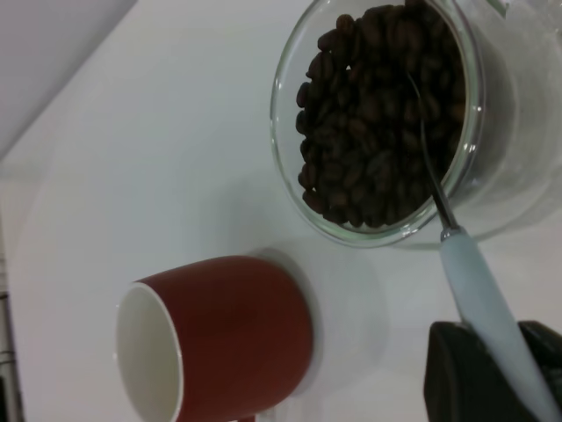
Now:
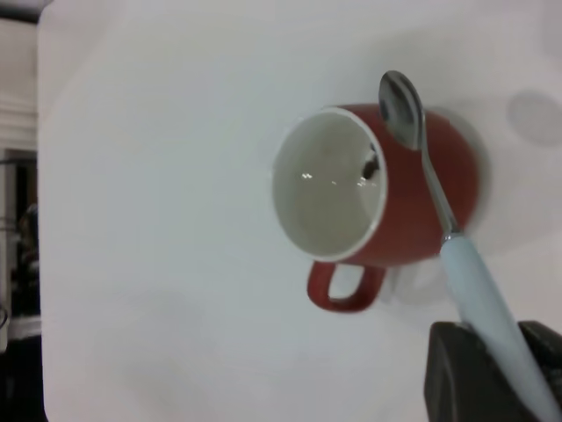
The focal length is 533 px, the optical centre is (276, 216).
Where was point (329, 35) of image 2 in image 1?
[192, 184]
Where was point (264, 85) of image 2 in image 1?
[154, 230]
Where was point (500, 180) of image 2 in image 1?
[326, 318]
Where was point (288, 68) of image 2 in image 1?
[168, 214]
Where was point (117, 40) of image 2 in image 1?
[51, 190]
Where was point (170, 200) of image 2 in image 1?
[102, 340]
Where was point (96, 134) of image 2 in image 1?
[45, 277]
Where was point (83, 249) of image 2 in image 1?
[47, 388]
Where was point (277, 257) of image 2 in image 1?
hidden
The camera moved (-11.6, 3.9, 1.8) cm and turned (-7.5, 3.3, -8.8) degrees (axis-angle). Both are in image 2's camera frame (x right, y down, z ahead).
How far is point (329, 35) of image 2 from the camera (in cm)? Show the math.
In image 1: (192, 184)
Lens distortion: small
Corrected for the turn = (192, 184) rotated by (7.5, -3.3, 8.8) degrees = (170, 97)
Parallax in x = 170 - 329 = -159 px
Pixels from centre = 170 - 276 = -106 px
Depth = (focal length * move right - pixels from centre * move ahead) / parallax = (533 * (-11.6) - (-106) * 1.8) / (-159) = (-6182.8 - (-190.8)) / (-159) = -5992 / (-159) = 37.7 cm
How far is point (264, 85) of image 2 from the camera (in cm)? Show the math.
In image 1: (154, 230)
Lens distortion: small
Corrected for the turn = (154, 230) rotated by (7.5, -3.3, 8.8) degrees = (125, 138)
Parallax in x = 125 - 264 = -139 px
Pixels from centre = 125 - 276 = -151 px
Depth = (focal length * move right - pixels from centre * move ahead) / parallax = (533 * (-11.6) - (-151) * 1.8) / (-139) = (-6182.8 - (-271.8)) / (-139) = -5911 / (-139) = 42.5 cm
